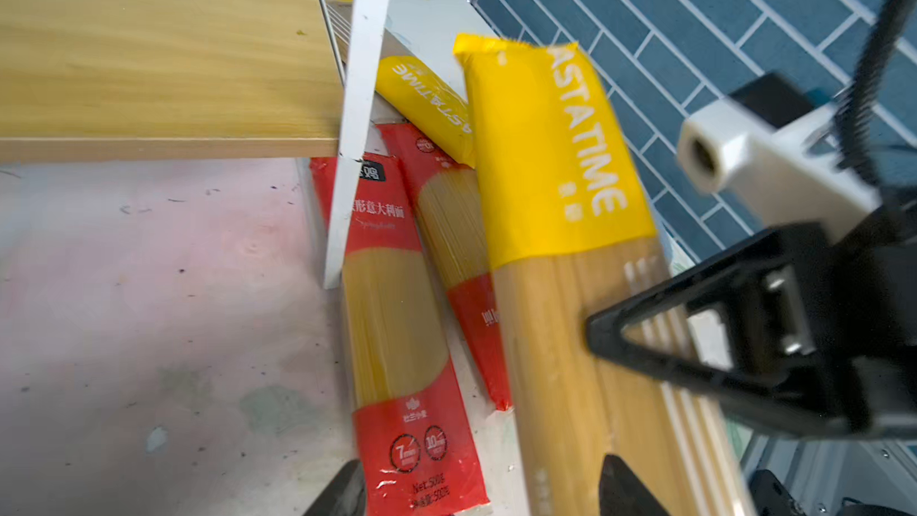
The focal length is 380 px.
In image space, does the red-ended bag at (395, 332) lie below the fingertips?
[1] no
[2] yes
1
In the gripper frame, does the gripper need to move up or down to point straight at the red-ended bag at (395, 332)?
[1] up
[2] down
2
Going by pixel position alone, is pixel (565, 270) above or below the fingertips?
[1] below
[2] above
2
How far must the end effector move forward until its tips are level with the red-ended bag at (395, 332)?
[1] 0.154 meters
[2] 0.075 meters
1
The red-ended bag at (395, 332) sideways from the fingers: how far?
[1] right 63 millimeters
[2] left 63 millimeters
2
